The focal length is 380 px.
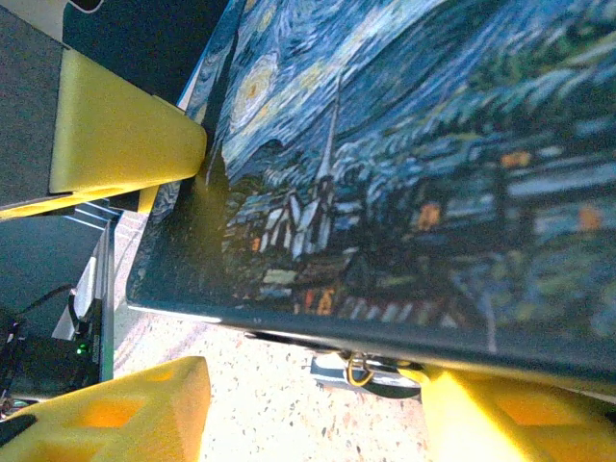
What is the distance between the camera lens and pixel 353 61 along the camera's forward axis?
64 millimetres

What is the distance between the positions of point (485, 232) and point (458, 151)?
0.033 ft

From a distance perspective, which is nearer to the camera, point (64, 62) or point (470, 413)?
point (470, 413)

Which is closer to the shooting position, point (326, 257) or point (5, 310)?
point (326, 257)

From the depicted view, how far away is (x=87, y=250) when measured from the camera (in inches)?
26.63

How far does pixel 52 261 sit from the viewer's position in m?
0.657

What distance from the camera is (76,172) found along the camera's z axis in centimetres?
9.2

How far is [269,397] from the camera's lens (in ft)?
0.553

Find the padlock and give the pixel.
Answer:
(353, 379)

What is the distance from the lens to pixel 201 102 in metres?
0.134

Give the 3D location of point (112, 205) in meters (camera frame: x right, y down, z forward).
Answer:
(-0.096, -0.014, 0.182)

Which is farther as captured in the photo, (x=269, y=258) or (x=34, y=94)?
(x=34, y=94)

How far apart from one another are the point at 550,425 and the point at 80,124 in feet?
0.376

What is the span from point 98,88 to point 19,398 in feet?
1.322

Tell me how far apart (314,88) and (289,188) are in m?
0.021

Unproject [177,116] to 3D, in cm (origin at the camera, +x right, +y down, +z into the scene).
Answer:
(-3.7, -3.3, 10.5)

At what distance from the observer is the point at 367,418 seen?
12.6 centimetres

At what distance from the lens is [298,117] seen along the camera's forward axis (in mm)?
72
